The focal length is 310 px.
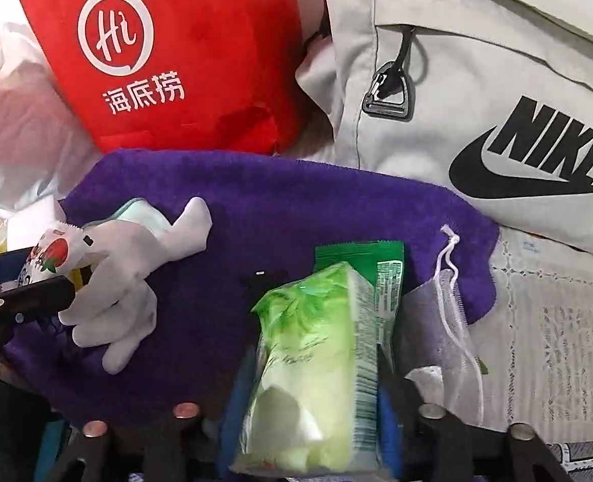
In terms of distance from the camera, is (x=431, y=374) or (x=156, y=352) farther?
(x=156, y=352)

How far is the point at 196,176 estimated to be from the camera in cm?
24.4

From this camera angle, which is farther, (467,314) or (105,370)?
(105,370)

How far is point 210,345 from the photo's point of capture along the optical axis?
171 millimetres

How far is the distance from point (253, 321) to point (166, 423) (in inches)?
4.28

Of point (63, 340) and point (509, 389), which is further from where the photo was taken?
point (63, 340)

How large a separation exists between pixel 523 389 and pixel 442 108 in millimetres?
173

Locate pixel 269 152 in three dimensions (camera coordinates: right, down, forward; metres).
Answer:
(-0.023, -0.076, 0.258)

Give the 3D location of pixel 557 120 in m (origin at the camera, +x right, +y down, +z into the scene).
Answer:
(0.155, -0.079, 0.129)

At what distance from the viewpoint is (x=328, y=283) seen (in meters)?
0.119

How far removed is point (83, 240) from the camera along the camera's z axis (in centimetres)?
14.6

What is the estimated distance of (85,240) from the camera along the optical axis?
0.149 metres

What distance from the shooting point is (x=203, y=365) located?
0.537ft

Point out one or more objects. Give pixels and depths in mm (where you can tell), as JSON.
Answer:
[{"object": "green sachet", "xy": [353, 252], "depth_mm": 188}, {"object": "white glove", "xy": [125, 282], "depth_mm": 161}, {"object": "towel", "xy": [303, 201], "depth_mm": 218}, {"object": "mesh drawstring pouch", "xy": [439, 333]}, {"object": "green tissue pack", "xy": [318, 368], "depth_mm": 95}, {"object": "grey Nike bag", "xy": [505, 80], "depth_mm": 134}]

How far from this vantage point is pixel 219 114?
23.2 cm

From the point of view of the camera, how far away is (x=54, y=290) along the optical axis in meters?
0.124

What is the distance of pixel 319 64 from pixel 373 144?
0.081 meters

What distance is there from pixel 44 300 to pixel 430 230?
0.215 metres
